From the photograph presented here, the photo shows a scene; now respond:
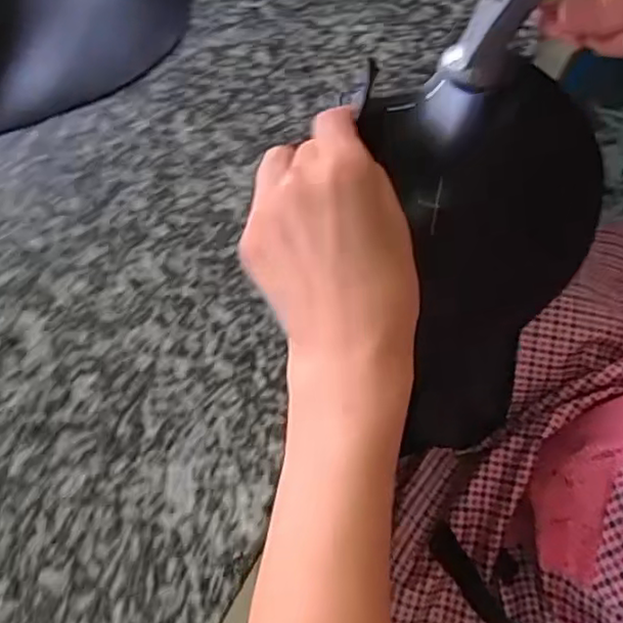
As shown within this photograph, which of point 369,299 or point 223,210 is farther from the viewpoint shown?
point 223,210

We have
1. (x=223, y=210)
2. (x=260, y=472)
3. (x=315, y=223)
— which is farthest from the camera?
(x=223, y=210)

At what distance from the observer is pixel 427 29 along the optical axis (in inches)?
16.00

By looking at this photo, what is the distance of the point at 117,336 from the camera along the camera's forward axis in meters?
0.372

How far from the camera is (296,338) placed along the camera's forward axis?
0.300 metres

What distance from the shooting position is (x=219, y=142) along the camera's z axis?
39.5 cm

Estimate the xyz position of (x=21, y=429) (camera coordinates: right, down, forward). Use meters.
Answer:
(-0.148, 0.057, 0.364)

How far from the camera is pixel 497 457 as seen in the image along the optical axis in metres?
0.459

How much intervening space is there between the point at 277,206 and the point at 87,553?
189 mm

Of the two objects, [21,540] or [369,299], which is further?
[21,540]

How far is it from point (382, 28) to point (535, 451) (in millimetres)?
287

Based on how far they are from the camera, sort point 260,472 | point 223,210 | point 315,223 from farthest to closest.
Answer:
point 223,210 → point 260,472 → point 315,223

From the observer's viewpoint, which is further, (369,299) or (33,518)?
(33,518)

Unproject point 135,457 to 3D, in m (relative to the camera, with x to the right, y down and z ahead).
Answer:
(-0.087, 0.070, 0.356)

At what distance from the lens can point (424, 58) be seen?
1.314ft

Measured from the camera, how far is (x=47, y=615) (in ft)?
1.122

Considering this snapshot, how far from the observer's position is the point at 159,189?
0.391m

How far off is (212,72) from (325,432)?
24.2 centimetres

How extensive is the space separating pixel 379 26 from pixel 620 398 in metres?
0.288

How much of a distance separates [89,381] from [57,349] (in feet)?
0.085

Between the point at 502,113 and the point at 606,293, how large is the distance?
0.161 m

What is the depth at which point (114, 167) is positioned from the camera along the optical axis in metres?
0.398

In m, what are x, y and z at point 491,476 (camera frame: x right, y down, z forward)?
(0.117, 0.103, 0.458)
